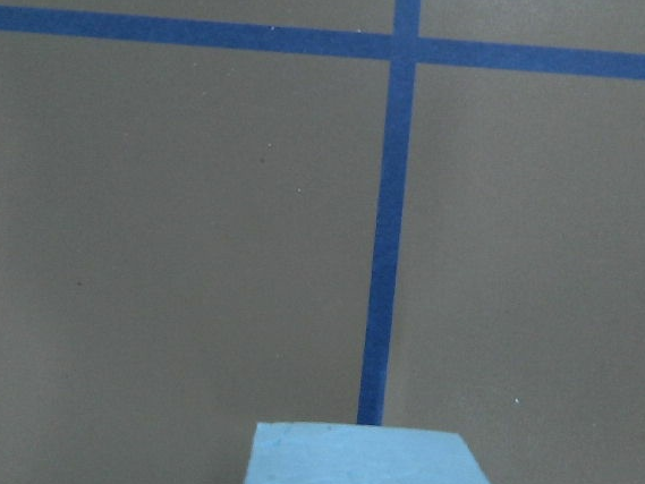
- Where along the depth axis is the spot at 94,214, counting from the camera?
- roughly 20 cm
- What is the depth value of the spot at 408,143?
- roughly 20 cm
- Guess how far the spot at 47,297 is from the lens.
- roughly 20 cm
